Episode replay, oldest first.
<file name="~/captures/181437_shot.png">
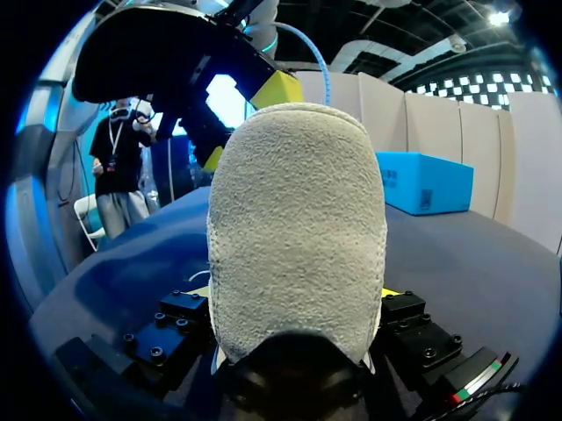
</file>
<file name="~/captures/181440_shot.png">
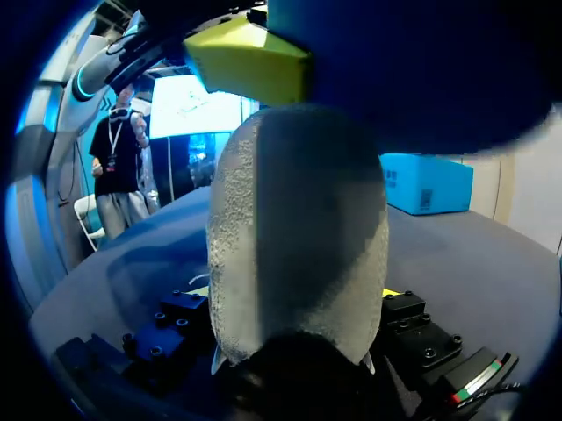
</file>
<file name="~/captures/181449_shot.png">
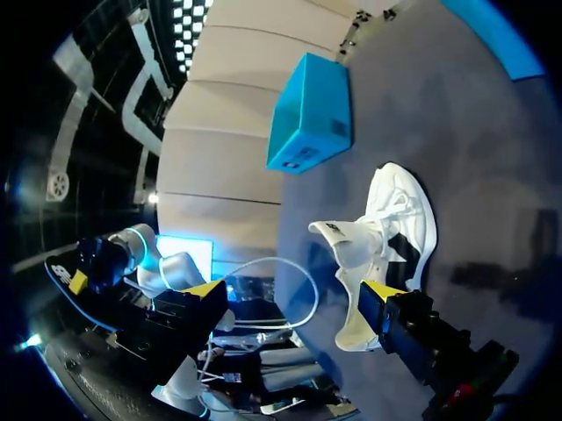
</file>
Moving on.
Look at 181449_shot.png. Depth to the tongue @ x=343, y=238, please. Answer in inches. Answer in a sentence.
That's 7.3 inches.

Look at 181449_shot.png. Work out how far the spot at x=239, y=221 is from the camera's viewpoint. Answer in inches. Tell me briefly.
Close to 75.4 inches.

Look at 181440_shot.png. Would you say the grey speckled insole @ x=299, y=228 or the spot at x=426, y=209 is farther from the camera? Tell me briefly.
Looks like the spot at x=426, y=209.

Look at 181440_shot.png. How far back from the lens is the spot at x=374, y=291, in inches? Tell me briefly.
2.3 inches.

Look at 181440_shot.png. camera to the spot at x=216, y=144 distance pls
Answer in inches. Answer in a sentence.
I'd say 73.8 inches.

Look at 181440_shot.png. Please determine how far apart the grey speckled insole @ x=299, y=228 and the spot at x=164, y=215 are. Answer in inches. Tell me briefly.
Looks like 17.8 inches.

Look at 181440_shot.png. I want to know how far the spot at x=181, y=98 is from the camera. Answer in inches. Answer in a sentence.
The spot at x=181, y=98 sits about 49.3 inches away.

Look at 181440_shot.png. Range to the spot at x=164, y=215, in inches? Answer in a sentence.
That's 14.8 inches.

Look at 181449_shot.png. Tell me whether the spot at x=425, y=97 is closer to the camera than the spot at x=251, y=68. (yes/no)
yes

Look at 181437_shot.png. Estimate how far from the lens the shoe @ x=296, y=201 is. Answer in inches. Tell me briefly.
Somewhere near 2.3 inches.

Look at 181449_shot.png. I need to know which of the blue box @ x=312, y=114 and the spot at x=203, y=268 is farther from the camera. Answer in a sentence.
I think the spot at x=203, y=268.

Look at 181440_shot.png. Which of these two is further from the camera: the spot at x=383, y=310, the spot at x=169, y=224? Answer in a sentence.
It's the spot at x=169, y=224.

